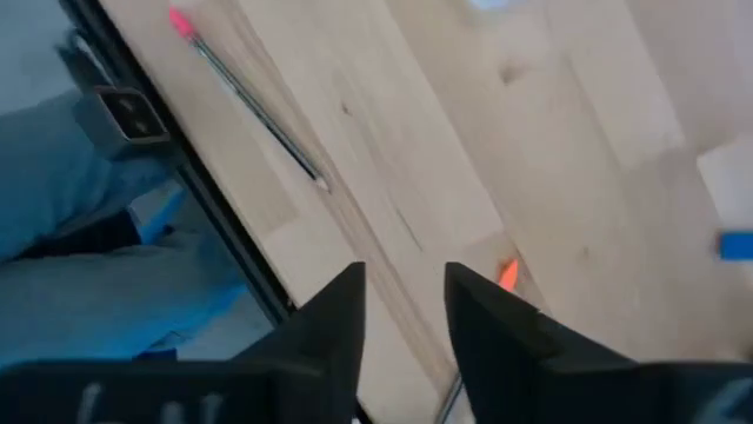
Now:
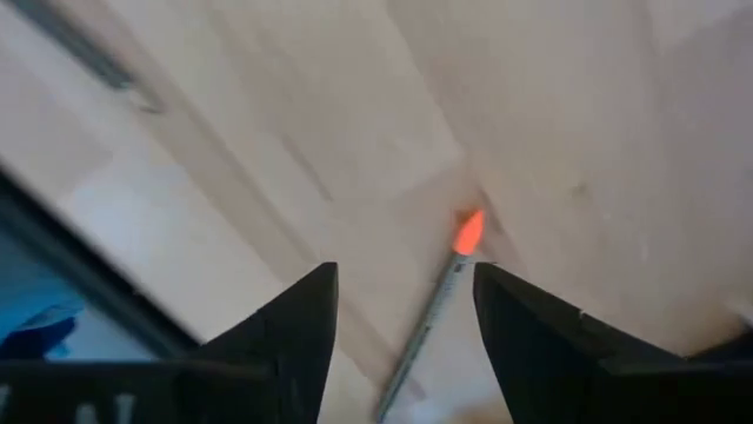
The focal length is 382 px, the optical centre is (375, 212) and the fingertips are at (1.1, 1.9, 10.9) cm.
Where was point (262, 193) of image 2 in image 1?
[381, 244]
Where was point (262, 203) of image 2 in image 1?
[380, 250]
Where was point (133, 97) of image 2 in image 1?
[320, 184]
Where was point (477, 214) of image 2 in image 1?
[514, 265]
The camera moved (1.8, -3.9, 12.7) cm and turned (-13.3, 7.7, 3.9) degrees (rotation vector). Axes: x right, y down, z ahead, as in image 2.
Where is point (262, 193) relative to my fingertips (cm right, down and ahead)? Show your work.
In image 1: (381, 244)
Lens distortion: small
Without the rotation = (381, 244) rotated by (13.3, -7.7, -3.9) degrees = (328, 156)
Parallax in x = 328 − 262 = 66 px
Pixels from centre = 328 − 375 = -47 px
Depth = (focal length × move right − pixels from centre × move ahead) / parallax = (382 × 1.8 − (-47) × 12.7) / 66 = (687.6 − (-596.9)) / 66 = 1284.5 / 66 = 19.5 cm
Right of the camera = (x − centre x) × depth / focal length = (262 − 375) × 19.5 / 382 = -5.8 cm
Down from the camera = (y − centre y) × depth / focal length = (193 − 212) × 19.5 / 382 = -1.0 cm
From the fingertips = (right, down, depth) − fingertips = (-5.8, -1.0, 19.5) − (1.1, 1.9, 10.9) = (-6.9, -2.9, 8.6) cm
Between the fingers? no
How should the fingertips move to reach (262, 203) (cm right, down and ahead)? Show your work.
In image 1: (380, 250)
Lens distortion: small
Without the rotation = (380, 250) rotated by (13.3, -7.7, -3.9) degrees = (328, 162)
Parallax in x = 328 − 262 = 66 px
Pixels from centre = 328 − 375 = -47 px
Depth = (focal length × move right − pixels from centre × move ahead) / parallax = (382 × 1.8 − (-47) × 12.7) / 66 = (687.6 − (-596.9)) / 66 = 1284.5 / 66 = 19.5 cm
Right of the camera = (x − centre x) × depth / focal length = (262 − 375) × 19.5 / 382 = -5.8 cm
Down from the camera = (y − centre y) × depth / focal length = (203 − 212) × 19.5 / 382 = -0.5 cm
From the fingertips = (right, down, depth) − fingertips = (-5.8, -0.5, 19.5) − (1.1, 1.9, 10.9) = (-6.9, -2.4, 8.6) cm
Between the fingers? no
